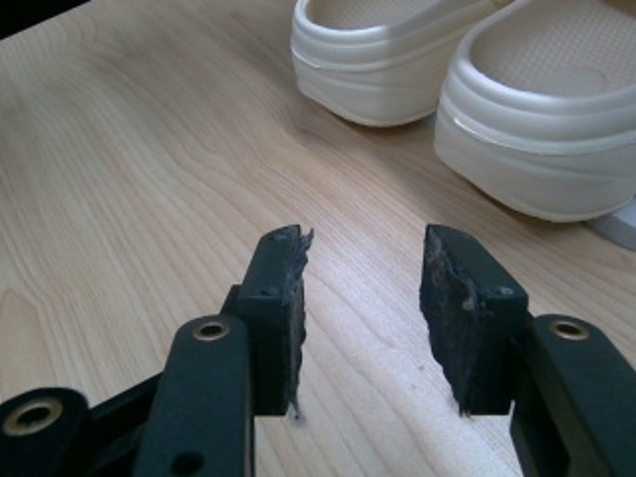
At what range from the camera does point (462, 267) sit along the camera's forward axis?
0.082 m

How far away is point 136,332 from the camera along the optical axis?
0.193m

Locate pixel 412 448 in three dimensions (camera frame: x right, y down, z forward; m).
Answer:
(0.032, 0.071, 0.145)

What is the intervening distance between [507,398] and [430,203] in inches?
5.47

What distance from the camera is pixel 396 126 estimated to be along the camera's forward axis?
0.244 metres

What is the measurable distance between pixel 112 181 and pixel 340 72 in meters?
0.152

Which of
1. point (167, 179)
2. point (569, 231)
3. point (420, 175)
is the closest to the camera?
point (569, 231)

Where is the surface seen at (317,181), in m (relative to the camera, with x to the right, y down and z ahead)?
(0.000, -0.030, 0.229)

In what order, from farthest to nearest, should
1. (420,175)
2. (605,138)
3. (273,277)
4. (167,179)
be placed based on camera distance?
(167,179) → (420,175) → (605,138) → (273,277)

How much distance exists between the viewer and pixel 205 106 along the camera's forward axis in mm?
290

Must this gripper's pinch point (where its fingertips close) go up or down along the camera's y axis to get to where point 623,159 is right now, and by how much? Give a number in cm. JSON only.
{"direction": "up", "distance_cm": 3.4}

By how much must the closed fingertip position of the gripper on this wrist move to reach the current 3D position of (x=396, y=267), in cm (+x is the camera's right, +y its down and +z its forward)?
(2.3, 0.6, 7.7)

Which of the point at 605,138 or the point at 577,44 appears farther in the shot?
the point at 577,44

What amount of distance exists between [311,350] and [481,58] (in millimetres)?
137

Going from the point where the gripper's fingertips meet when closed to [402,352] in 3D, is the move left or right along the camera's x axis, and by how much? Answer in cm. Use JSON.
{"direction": "right", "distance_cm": 2.1}

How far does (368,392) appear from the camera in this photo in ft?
0.522

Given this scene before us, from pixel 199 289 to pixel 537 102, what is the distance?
157 millimetres

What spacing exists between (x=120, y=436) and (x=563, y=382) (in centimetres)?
6.4

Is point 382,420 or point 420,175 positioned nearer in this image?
point 382,420

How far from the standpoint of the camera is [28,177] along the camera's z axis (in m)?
0.277

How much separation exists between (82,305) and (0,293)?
2.02 inches

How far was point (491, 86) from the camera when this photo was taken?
14.7 centimetres

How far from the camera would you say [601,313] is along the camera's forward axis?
0.161 m

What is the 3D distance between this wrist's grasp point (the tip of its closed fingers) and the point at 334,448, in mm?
77

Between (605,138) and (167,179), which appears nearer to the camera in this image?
(605,138)

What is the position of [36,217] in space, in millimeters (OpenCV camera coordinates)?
(-162, -12, 253)

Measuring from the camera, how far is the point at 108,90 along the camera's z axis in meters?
0.325
